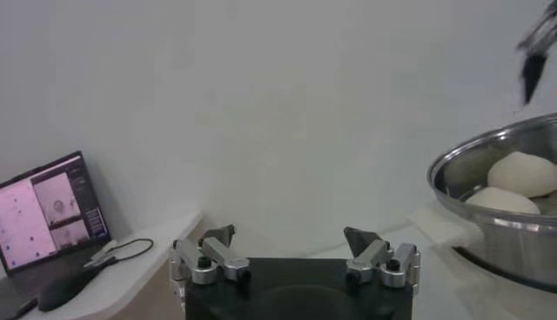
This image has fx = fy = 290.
Operator: Determine whether the surface at (438, 63) is positioned at a distance of less than 32 centimeters from the camera.
A: Yes
B: No
Robot: B
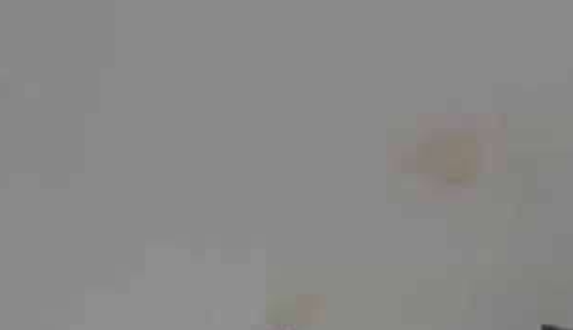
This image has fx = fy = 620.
Operator: Determine whether the surface at (266, 176) is positioned at a distance of less than 30 centimeters from the camera.
A: No
B: Yes
Robot: A
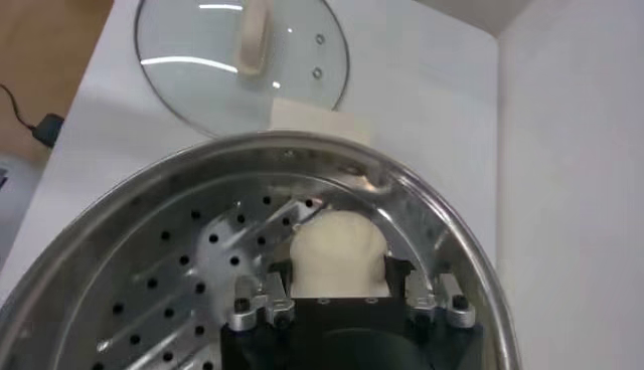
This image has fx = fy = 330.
Operator: Determine whether the surface at (131, 350) is positioned at a distance of less than 40 centimeters from the camera.
A: No
B: Yes
Robot: B
